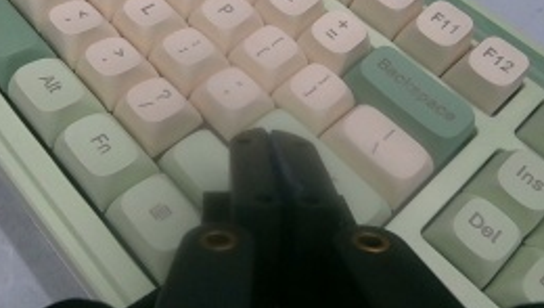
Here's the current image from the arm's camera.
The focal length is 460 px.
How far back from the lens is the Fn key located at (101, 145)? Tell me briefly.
It's about 108 millimetres away.
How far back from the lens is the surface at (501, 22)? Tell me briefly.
It's about 161 millimetres away.
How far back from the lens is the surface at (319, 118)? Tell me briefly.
It's about 125 millimetres away.
